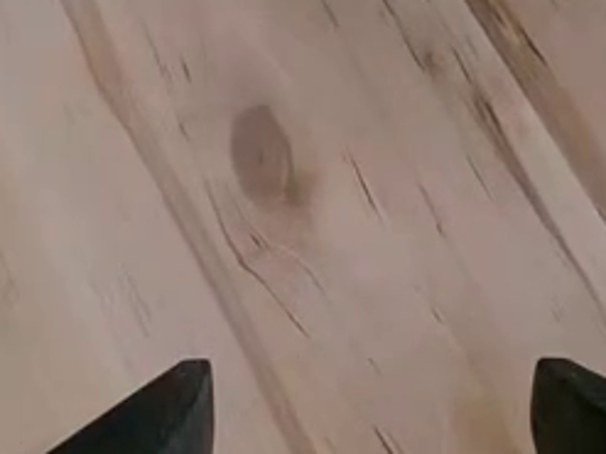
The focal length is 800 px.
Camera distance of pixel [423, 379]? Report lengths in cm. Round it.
19 centimetres
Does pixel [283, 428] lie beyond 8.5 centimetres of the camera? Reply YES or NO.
YES
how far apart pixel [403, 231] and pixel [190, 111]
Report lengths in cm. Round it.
7 centimetres
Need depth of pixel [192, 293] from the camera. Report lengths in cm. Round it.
21 centimetres
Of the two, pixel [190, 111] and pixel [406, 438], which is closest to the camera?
pixel [406, 438]
